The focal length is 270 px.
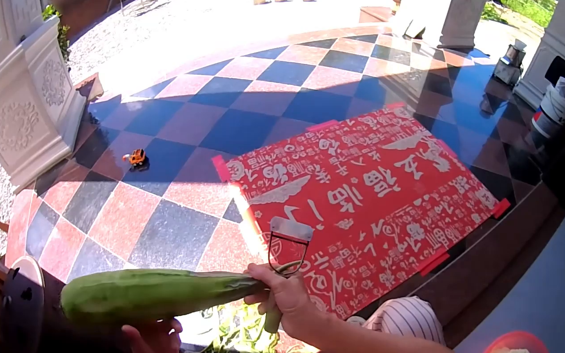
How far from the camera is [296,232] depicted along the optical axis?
1.288ft

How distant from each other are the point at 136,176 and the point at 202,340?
828 millimetres

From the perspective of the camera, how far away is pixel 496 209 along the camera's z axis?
3.158ft

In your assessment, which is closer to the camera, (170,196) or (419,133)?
(170,196)

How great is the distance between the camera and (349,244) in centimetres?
90.7

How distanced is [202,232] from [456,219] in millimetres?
1006

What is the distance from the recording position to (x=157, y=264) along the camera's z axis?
0.883 m

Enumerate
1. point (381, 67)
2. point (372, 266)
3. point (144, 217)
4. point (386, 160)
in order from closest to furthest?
1. point (372, 266)
2. point (144, 217)
3. point (386, 160)
4. point (381, 67)

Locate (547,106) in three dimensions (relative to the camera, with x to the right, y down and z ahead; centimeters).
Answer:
(190.4, -60.0, 126.5)

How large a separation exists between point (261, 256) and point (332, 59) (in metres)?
1.573

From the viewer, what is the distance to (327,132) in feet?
4.250

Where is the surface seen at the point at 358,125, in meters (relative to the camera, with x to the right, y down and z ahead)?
(0.376, -0.263, 1.337)

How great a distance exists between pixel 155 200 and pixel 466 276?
1.234 metres

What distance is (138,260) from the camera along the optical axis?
0.892 meters

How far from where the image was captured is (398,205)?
1.000 meters

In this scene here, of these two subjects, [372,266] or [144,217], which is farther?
[144,217]

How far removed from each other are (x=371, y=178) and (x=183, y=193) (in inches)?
30.99

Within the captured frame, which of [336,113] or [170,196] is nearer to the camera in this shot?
[170,196]

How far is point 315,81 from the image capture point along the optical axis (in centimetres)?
162.8

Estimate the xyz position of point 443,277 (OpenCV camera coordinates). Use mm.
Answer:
(532, 345, 762)

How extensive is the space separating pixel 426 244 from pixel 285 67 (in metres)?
1.451

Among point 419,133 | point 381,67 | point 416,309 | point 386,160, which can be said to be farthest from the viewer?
point 381,67

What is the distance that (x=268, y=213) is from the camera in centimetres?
100.8
